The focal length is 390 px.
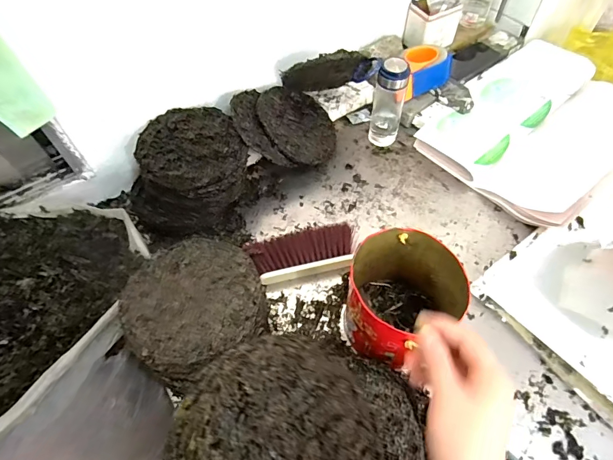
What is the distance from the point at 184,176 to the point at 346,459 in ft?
1.78

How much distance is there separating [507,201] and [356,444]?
2.115 ft

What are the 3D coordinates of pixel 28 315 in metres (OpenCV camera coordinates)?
(-0.414, 0.127, 0.573)

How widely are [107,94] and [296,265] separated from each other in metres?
0.48

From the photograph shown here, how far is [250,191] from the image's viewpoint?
0.86 meters

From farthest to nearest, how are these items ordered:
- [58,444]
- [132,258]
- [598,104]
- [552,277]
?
[598,104]
[552,277]
[132,258]
[58,444]

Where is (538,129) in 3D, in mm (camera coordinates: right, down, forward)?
(555, -239, 923)

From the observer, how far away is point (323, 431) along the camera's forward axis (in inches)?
13.60

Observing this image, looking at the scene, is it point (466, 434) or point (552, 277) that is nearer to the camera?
point (466, 434)

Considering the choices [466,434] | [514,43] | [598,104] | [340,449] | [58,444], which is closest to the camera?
[466,434]

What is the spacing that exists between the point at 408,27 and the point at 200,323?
925 mm

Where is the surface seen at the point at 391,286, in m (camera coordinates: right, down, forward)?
(0.158, 0.105, 0.718)

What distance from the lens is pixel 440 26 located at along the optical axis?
3.333 feet

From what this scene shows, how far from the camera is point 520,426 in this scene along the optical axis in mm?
603

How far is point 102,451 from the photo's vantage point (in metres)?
0.56

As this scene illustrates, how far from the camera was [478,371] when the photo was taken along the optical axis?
0.974 feet

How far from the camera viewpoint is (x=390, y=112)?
2.906 feet

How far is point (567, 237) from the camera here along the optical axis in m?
0.75

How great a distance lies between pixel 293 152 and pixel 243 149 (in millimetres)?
115

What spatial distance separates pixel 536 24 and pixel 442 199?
0.64 meters

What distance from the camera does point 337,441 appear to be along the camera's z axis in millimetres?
353

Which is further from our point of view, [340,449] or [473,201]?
[473,201]

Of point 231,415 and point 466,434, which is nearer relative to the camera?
point 466,434
